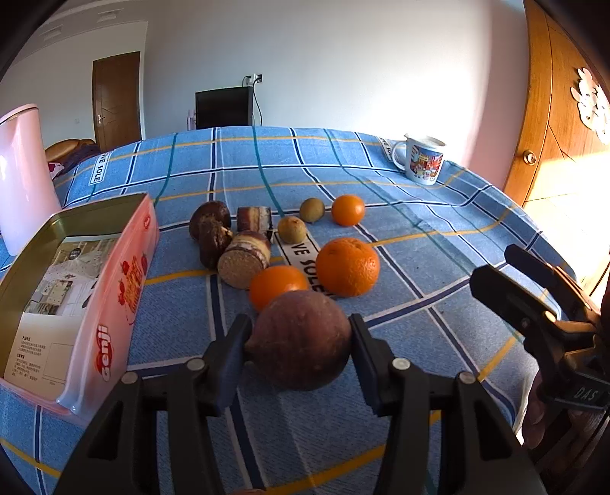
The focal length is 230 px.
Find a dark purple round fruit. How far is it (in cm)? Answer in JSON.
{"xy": [301, 341], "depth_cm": 9.0}
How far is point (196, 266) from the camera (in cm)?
17.6
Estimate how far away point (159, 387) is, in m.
0.06
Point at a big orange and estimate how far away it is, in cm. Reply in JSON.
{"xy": [348, 267], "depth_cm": 15.2}
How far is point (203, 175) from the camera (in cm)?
32.8
